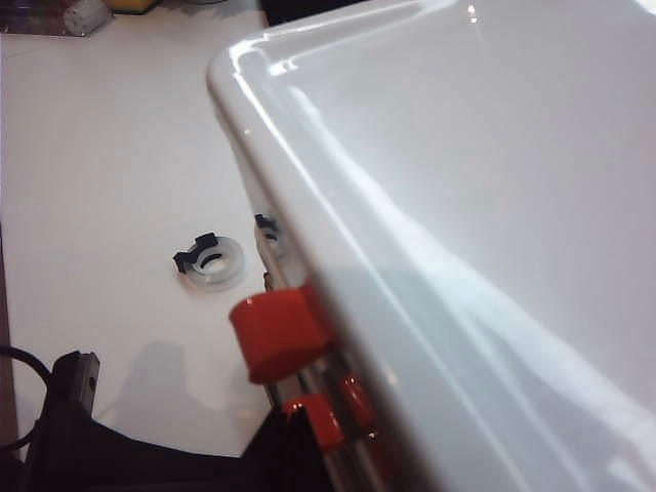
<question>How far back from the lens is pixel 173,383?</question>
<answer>331 mm.</answer>
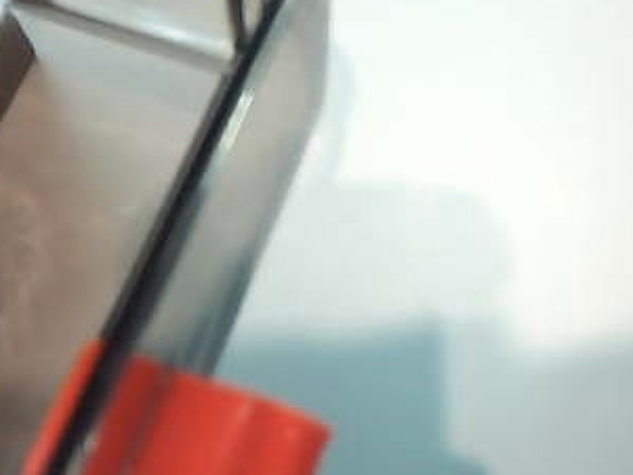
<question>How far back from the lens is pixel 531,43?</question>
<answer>248 mm.</answer>
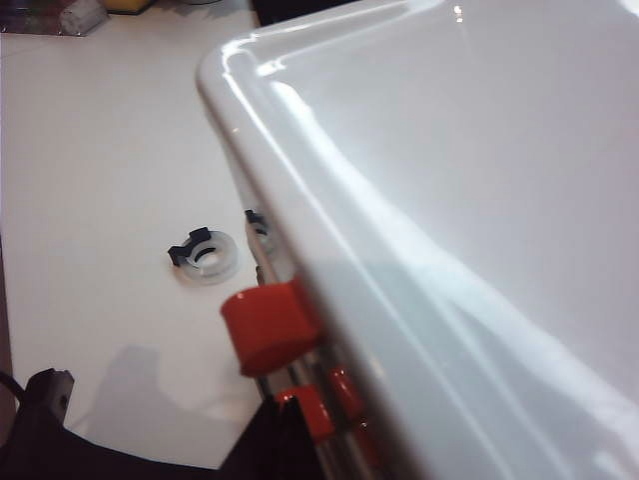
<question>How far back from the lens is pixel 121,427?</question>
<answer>307 mm.</answer>
